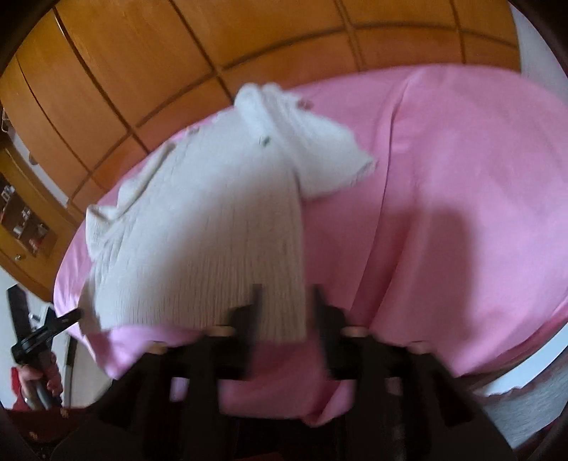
1. Work out which of the surface at column 423, row 192 and the sleeve at column 319, row 156 is closer to the camera.
The surface at column 423, row 192.
2. Depth comparison between the surface at column 313, row 182 and the surface at column 218, row 99: which is farther?
The surface at column 218, row 99.
3. Pick the farther one: the surface at column 239, row 287 or the surface at column 430, row 244.
The surface at column 239, row 287.
4. Which lies at the greater depth: the surface at column 307, row 412 or the surface at column 229, row 182?
The surface at column 229, row 182.
5. I need the actual distance from the surface at column 430, row 244 to the surface at column 307, row 412, not the on-screen one. Round it.
13 centimetres.
